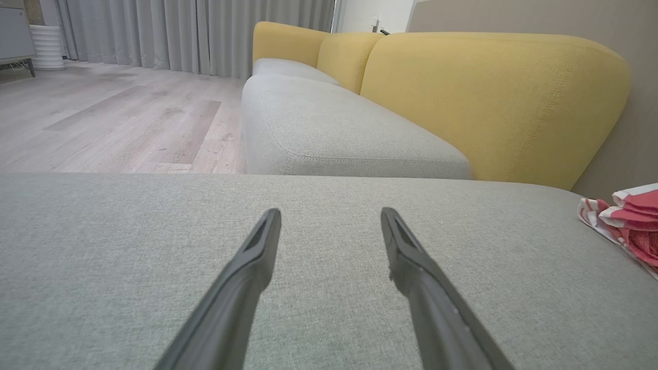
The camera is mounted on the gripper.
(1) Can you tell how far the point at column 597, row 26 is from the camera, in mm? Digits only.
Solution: 679
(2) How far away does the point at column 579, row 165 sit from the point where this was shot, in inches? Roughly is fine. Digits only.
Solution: 26
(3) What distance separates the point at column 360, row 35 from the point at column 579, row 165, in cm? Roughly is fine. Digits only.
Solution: 143
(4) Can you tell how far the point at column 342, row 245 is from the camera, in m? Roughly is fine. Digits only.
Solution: 0.21
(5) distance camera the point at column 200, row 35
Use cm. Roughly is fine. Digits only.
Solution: 278
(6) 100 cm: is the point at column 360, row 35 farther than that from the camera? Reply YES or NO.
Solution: YES
